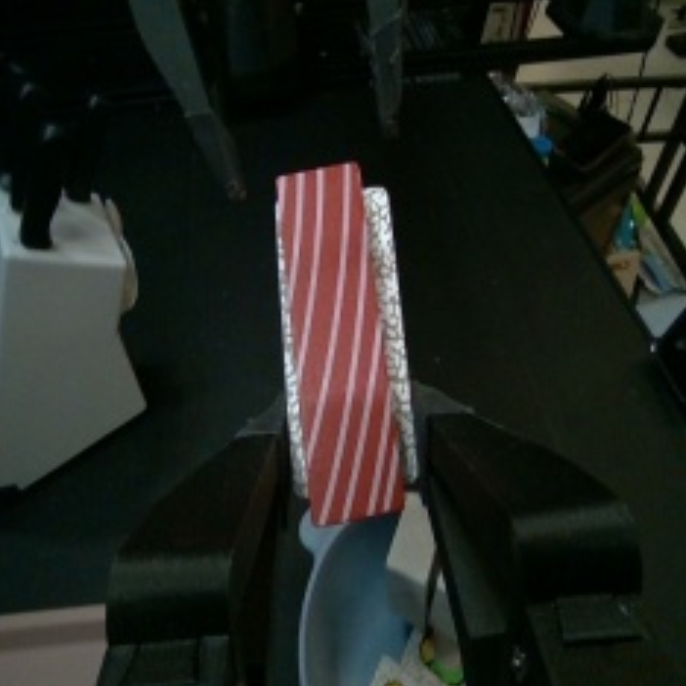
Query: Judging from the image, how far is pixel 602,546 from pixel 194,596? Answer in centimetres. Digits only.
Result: 6.4
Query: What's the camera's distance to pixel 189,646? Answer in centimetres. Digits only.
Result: 7.0
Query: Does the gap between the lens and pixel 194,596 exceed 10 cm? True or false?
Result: false
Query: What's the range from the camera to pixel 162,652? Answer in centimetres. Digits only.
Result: 6.9
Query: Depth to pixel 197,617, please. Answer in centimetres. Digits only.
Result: 6.9
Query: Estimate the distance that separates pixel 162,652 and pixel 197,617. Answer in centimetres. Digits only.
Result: 0.7
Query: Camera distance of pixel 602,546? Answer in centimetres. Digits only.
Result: 7.3
